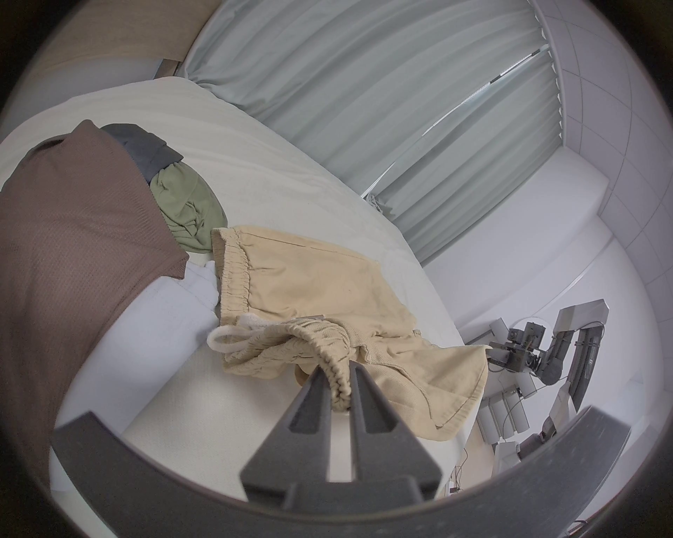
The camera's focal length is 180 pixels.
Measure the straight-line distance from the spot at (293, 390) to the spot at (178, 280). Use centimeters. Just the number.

16.3

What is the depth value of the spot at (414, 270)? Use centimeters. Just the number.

102.9

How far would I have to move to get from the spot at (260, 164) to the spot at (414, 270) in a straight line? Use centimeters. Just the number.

94.1

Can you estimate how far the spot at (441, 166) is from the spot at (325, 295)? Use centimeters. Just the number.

150.6

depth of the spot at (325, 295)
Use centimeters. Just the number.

29.4

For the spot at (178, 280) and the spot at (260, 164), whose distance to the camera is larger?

spot at (260, 164)

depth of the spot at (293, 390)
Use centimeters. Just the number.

17.6

